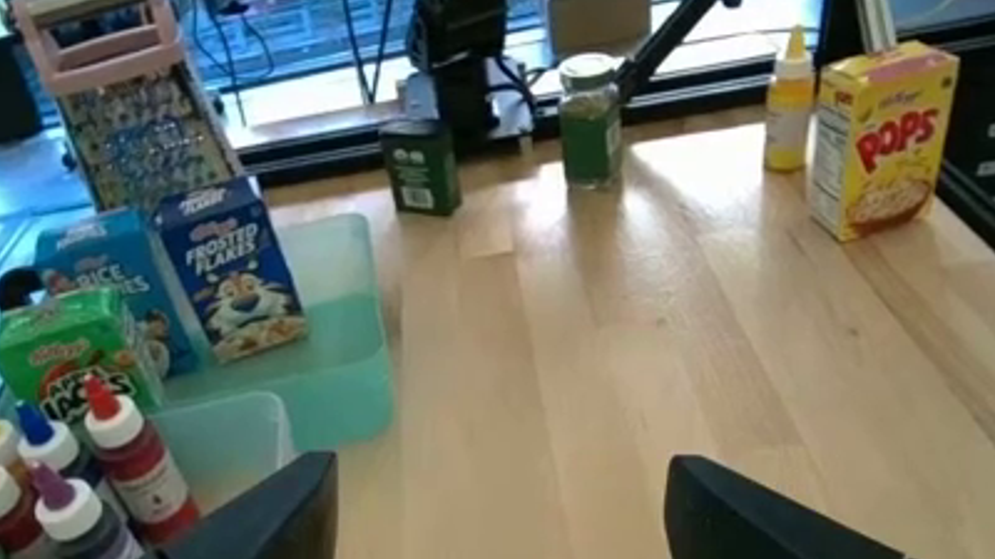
**Before I go further, how long is the yellow box located at column 884, row 105? A rough figure will do.**
approximately 13 cm

**Before I do anything, I need to know how wide the yellow box located at column 884, row 105 is. A rough figure will do.**
approximately 9 cm

**Guess how far the yellow box located at column 884, row 105 is from the lens. A rough figure will do.**
approximately 53 cm

